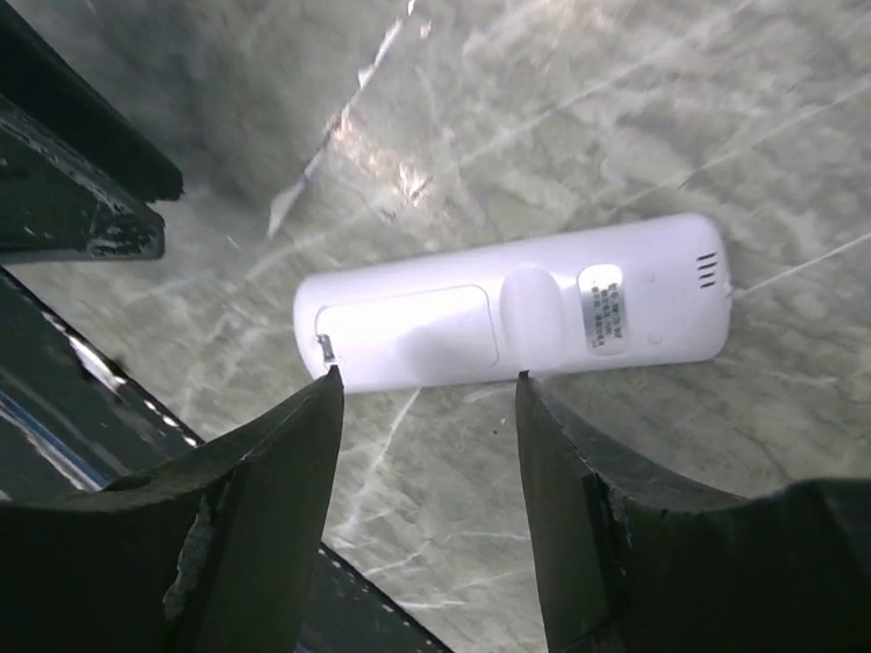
true length of the white remote control at (623,295):
13.9 centimetres
the white remote control at (623,295) real width:
4.1 centimetres
the white remote control at (623,295) depth:
15.3 centimetres
